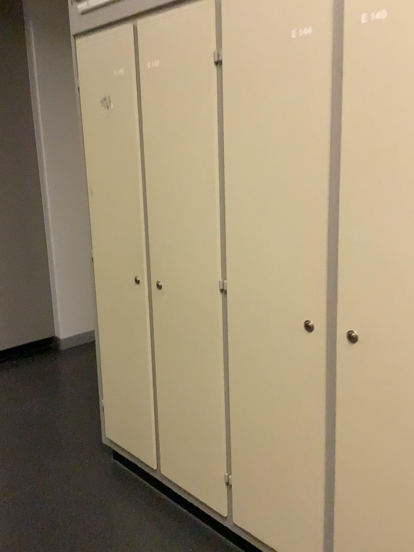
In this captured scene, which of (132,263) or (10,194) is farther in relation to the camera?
(10,194)

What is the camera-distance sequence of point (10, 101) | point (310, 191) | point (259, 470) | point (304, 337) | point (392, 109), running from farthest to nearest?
1. point (10, 101)
2. point (259, 470)
3. point (304, 337)
4. point (310, 191)
5. point (392, 109)

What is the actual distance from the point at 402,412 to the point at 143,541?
3.80 feet

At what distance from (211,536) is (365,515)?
2.43ft

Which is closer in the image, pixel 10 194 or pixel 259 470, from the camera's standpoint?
pixel 259 470

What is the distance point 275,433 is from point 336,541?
1.11 ft

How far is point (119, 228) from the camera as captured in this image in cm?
215

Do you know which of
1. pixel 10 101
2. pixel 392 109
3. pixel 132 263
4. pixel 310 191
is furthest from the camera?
pixel 10 101

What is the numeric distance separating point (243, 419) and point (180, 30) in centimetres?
124

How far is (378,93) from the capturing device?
4.19ft

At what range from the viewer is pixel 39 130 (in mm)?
3769

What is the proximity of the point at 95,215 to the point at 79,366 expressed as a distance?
1.74m

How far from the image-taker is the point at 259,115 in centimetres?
155

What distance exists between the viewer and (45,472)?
8.16 ft

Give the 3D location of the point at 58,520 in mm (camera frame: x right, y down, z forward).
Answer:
(-574, 943, 2178)

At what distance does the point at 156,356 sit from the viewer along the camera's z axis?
2.16 m

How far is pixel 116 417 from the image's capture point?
8.08 feet

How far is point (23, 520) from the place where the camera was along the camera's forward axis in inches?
86.0

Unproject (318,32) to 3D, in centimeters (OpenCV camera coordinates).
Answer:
(27, -59, 136)

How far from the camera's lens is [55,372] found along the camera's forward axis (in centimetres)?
359

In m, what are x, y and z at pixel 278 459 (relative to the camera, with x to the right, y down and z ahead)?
(0.22, 0.56, 1.75)

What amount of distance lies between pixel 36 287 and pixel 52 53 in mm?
1595

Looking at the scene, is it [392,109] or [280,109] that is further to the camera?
[280,109]
